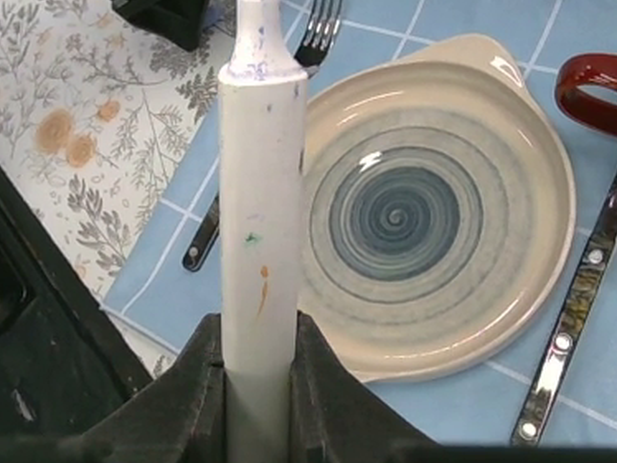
From the camera's viewpoint, the farther of the white pen at (259, 172) and the point at (192, 4) is the point at (192, 4).
The point at (411, 228) appears at a camera distance of 37cm.
The z-distance from the camera to the point at (583, 249) is 33cm.
Depth-wise, of the point at (235, 303) and the point at (48, 284), the nearer is the point at (235, 303).
Along the camera's viewing axis, the point at (574, 280) is 33cm out.
From the lens, the point at (370, 369) is about 34cm away.
